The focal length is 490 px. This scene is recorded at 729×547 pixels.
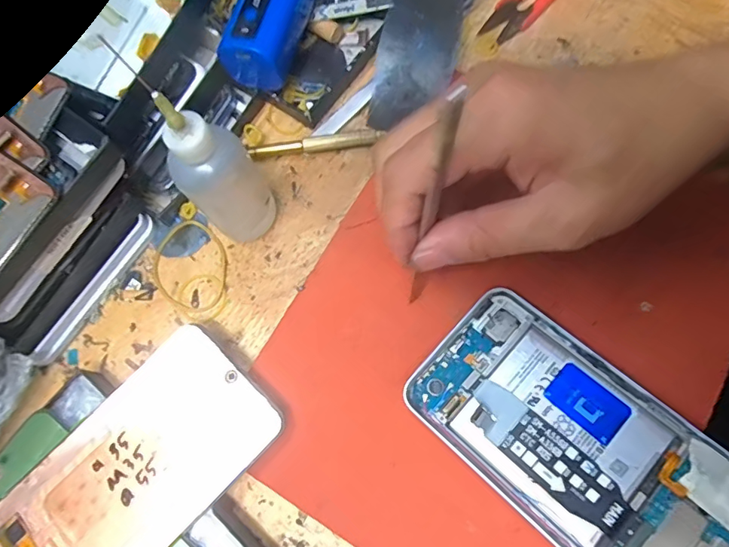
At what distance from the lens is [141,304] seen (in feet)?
0.901

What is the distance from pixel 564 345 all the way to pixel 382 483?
0.358 ft

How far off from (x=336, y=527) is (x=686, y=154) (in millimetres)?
215

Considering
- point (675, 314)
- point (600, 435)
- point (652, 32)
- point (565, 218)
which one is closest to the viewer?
point (565, 218)

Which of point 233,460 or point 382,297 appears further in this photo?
point 382,297

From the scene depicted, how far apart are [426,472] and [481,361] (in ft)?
0.194

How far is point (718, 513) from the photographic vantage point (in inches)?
7.85

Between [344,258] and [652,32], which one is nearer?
[344,258]

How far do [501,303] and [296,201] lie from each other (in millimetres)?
130

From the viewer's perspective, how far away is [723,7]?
296mm

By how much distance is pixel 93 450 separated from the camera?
23.3cm

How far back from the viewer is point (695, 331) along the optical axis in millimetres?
239

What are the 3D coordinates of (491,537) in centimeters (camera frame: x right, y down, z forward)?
(5.8, 12.0, 22.1)

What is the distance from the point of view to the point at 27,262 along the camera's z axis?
22.5cm

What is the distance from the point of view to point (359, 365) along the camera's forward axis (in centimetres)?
25.2

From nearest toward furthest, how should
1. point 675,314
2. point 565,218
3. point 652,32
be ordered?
point 565,218, point 675,314, point 652,32

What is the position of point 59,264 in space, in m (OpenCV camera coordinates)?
(-0.153, -0.004, 0.244)

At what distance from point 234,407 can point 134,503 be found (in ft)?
0.202

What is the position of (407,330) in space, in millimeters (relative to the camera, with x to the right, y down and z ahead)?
(23, 30, 259)

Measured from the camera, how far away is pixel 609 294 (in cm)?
24.9

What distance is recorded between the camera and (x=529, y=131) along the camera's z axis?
0.169 meters

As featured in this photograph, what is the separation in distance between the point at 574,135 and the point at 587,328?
0.115 m

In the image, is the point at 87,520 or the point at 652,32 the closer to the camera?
the point at 87,520
